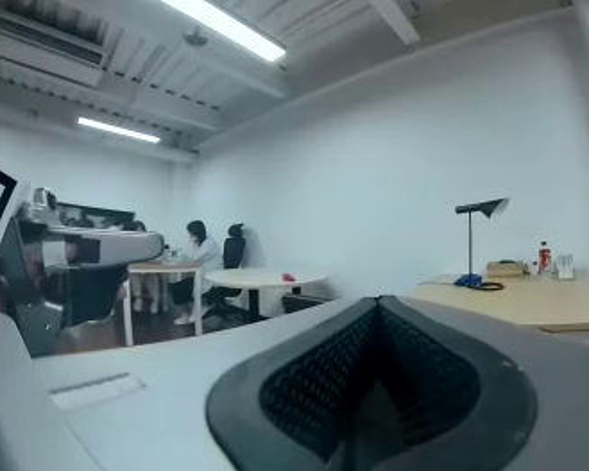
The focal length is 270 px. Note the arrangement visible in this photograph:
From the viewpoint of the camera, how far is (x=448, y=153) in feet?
5.718

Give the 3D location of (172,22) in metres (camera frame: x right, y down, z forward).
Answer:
(-1.266, -1.817, 2.029)

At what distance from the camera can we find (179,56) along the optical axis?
2.837 meters

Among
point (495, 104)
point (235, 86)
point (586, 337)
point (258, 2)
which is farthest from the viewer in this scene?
point (235, 86)

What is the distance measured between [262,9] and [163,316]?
3.645 metres

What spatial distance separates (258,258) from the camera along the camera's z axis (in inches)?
141.16

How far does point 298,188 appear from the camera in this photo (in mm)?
3016

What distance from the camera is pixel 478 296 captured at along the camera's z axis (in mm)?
1111

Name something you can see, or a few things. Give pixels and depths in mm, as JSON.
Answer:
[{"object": "table", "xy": [546, 294], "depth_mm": 886}]

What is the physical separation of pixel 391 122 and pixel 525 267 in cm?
160.0

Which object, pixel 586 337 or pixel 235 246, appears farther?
pixel 235 246

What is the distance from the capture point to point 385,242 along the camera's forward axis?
7.273 ft

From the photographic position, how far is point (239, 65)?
2650 mm

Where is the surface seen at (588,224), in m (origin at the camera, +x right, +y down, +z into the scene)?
(1.771, 0.064, 1.062)

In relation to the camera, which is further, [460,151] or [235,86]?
[235,86]

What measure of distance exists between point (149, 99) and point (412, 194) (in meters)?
3.820

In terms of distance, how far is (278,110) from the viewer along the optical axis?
3267mm

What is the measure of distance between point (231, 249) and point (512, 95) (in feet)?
11.530
